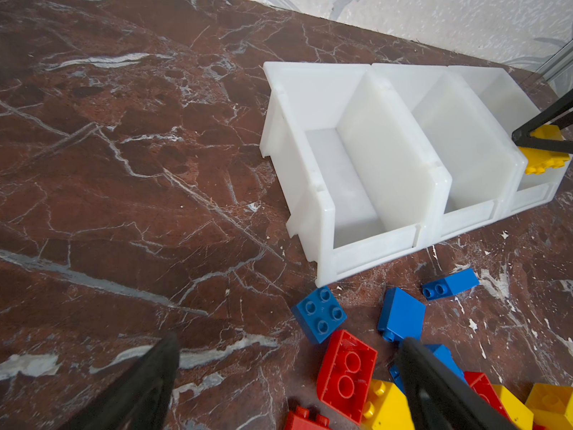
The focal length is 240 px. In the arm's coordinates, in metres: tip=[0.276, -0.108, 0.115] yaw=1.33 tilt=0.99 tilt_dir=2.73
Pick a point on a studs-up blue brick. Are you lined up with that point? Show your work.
Studs-up blue brick: pixel (318, 312)
Spot straight below the gripper: (249, 355)
Gap right in the image ≈ 0.052 m
Gap up in the image ≈ 0.028 m
Image right, in the arm's axes = (cos(yaw), sin(yaw)) = (cos(1.33), sin(1.33)) = (0.238, 0.971)
Image up, in the arm's axes = (-sin(yaw), cos(yaw)) = (-0.971, 0.238)
Move = gap right * image right + gap up * image up = 0.052 * (0.238, 0.971) + 0.028 * (-0.971, 0.238) = (-0.015, 0.057) m
Goal = tip + move = (0.276, -0.108) + (-0.015, 0.057) = (0.261, -0.051) m
Length of the move = sqrt((-0.015)^2 + 0.057^2) = 0.059 m
Lined up (within 0.02 m)? 0.059 >= 0.02, so no
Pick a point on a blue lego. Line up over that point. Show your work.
Blue lego: pixel (402, 315)
Spot straight below the gripper: (249, 355)
Gap right in the image ≈ 0.133 m
Gap up in the image ≈ 0.029 m
Image right, in the arm's axes = (cos(yaw), sin(yaw)) = (cos(1.33), sin(1.33)) = (0.238, 0.971)
Image up, in the arm's axes = (-sin(yaw), cos(yaw)) = (-0.971, 0.238)
Move = gap right * image right + gap up * image up = 0.133 * (0.238, 0.971) + 0.029 * (-0.971, 0.238) = (0.003, 0.136) m
Goal = tip + move = (0.276, -0.108) + (0.003, 0.136) = (0.279, 0.028) m
Length of the move = sqrt(0.003^2 + 0.136^2) = 0.136 m
Lined up before the move (within 0.02 m)? 0.136 >= 0.02, so no
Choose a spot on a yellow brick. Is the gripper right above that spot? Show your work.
Yellow brick: pixel (519, 412)
Spot straight below the gripper: (249, 355)
Gap right in the image ≈ 0.231 m
Gap up in the image ≈ -0.041 m
Image right, in the arm's axes = (cos(yaw), sin(yaw)) = (cos(1.33), sin(1.33)) = (0.238, 0.971)
Image up, in the arm's axes = (-sin(yaw), cos(yaw)) = (-0.971, 0.238)
Move = gap right * image right + gap up * image up = 0.231 * (0.238, 0.971) + (-0.041) * (-0.971, 0.238) = (0.095, 0.215) m
Goal = tip + move = (0.276, -0.108) + (0.095, 0.215) = (0.371, 0.107) m
Length of the move = sqrt(0.095^2 + 0.215^2) = 0.235 m
Lined up (within 0.02 m)? 0.235 >= 0.02, so no
